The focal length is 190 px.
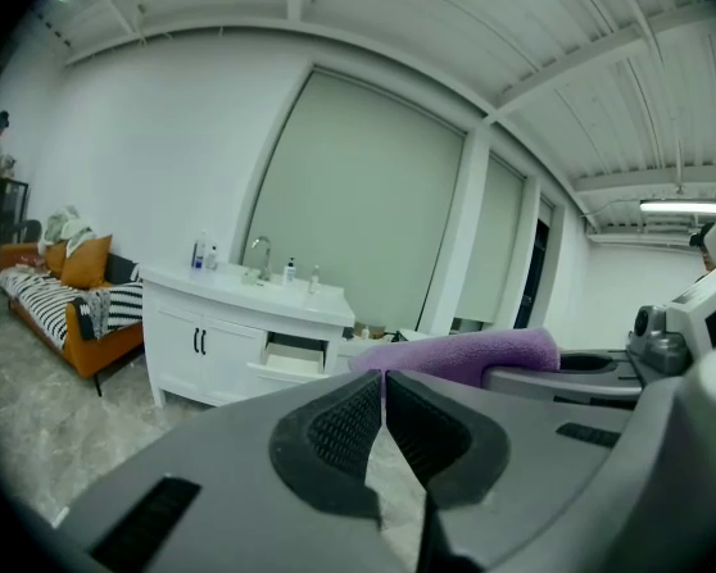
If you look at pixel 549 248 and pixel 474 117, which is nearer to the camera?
pixel 474 117

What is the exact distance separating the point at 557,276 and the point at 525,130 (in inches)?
76.23

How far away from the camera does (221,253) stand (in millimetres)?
1111

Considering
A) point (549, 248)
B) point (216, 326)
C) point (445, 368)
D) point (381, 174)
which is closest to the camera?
point (445, 368)

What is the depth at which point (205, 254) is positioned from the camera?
1015 millimetres

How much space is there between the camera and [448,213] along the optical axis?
1572mm

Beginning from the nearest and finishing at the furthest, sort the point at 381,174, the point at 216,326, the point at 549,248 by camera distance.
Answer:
the point at 216,326
the point at 381,174
the point at 549,248

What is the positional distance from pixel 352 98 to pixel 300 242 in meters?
1.29

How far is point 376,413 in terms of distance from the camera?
0.09m

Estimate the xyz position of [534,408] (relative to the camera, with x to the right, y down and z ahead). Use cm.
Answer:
(5.9, 4.4, 4.5)

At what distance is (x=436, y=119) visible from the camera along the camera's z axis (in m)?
1.35

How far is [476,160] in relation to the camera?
1352mm

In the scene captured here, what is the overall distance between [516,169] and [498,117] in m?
0.76

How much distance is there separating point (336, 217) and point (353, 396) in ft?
4.72

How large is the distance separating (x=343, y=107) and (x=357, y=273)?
4.518ft

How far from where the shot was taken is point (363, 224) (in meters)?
1.45

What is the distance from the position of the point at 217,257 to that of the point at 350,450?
1.39m

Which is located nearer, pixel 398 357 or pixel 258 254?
pixel 398 357

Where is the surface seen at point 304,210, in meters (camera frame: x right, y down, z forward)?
(-0.394, -0.544, 1.337)

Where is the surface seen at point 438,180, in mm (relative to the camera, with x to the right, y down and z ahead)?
(701, -955, 1491)

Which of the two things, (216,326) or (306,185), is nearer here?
(216,326)

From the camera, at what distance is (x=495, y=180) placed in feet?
5.23

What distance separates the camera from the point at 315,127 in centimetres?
121.2
